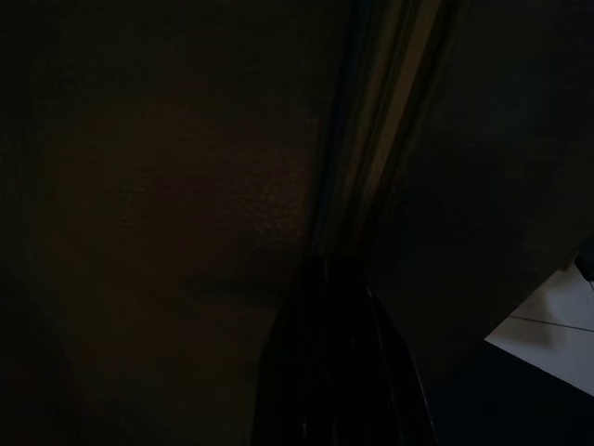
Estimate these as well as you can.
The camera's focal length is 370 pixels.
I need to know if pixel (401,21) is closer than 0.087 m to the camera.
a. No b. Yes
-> b.
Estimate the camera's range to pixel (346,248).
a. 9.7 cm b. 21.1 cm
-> a.
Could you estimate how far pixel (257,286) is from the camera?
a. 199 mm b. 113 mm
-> b.
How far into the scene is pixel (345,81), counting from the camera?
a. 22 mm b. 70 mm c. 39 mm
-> b.
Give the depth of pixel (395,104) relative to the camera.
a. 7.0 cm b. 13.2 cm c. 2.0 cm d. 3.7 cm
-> a.
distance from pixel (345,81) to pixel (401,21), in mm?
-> 15 mm
